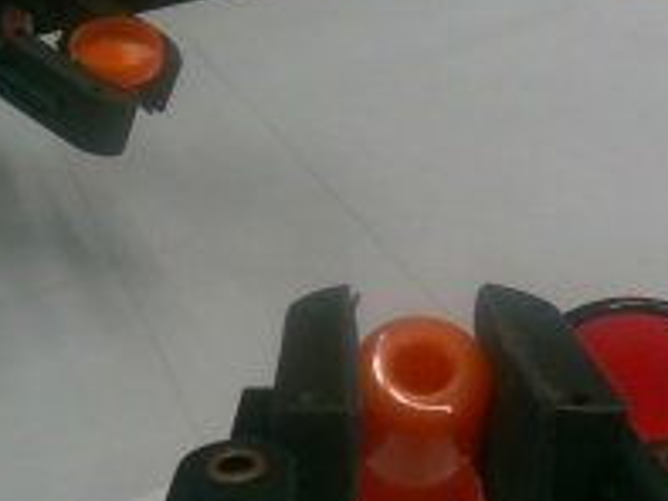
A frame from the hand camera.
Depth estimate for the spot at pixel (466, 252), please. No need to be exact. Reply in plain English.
Looking through the camera, the spot at pixel (466, 252) is about 28 centimeters away.

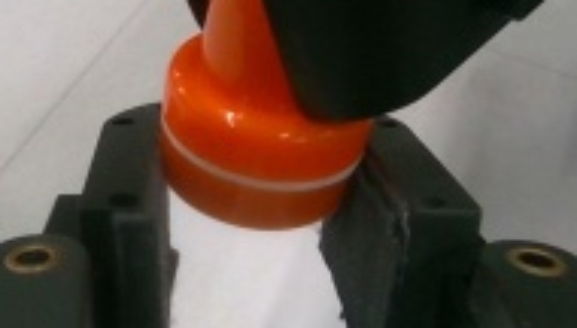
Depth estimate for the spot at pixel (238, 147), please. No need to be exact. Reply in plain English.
Looking through the camera, the spot at pixel (238, 147) is about 8 centimeters away.

